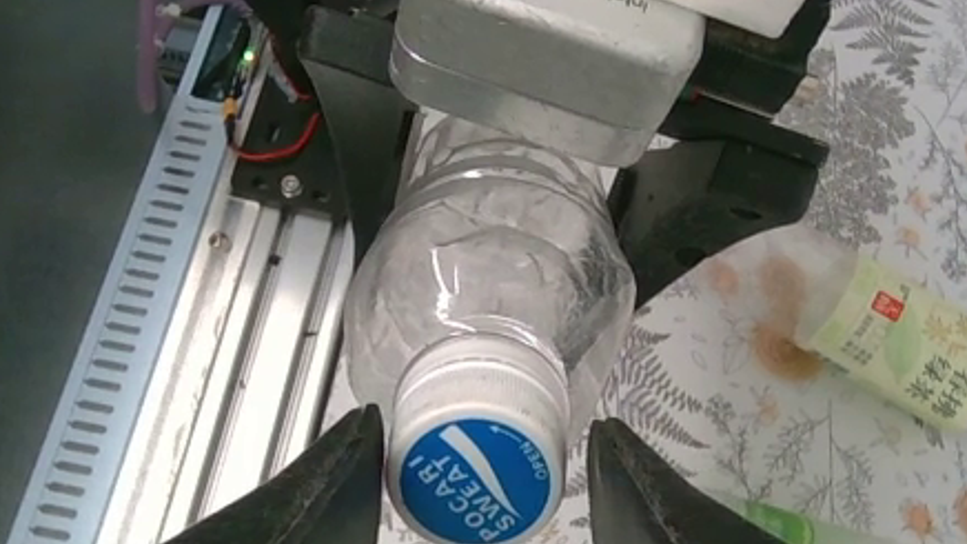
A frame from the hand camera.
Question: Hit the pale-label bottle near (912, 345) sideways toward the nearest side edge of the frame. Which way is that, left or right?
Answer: right

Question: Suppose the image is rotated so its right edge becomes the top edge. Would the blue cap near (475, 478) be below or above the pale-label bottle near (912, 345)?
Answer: below

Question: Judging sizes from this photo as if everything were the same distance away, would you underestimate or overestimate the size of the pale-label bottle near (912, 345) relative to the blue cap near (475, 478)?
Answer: underestimate

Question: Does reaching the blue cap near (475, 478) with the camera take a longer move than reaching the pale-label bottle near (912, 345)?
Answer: no

